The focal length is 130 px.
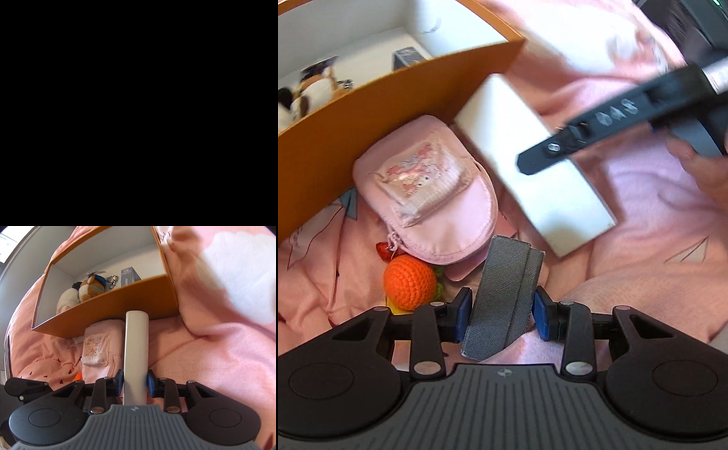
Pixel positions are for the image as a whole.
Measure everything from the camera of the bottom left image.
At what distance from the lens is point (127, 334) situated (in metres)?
0.14

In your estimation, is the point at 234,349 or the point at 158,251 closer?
the point at 234,349

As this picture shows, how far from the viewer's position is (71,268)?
1.026 ft

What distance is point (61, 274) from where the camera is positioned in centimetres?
30.6

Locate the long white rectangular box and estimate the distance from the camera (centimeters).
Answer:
(136,350), 13.3 centimeters

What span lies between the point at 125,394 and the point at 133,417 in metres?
0.08

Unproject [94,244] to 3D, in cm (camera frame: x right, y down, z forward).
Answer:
(-10.3, -24.6, 24.6)

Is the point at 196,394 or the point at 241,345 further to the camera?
the point at 241,345

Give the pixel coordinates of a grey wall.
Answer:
[31,260]

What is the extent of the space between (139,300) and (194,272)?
0.08m

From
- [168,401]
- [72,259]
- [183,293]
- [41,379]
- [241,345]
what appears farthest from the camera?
[72,259]

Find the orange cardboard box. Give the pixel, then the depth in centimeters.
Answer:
(120,304), 16.9 centimeters

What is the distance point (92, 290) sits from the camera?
0.24 meters

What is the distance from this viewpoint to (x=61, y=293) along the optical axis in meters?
0.31

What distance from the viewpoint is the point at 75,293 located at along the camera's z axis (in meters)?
0.26

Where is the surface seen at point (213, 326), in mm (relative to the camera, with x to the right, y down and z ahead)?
(96, -19, 138)

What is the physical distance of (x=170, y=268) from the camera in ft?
0.71

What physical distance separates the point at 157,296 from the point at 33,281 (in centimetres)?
159.5

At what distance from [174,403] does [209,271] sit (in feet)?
0.46

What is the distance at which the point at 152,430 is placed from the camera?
0.04m
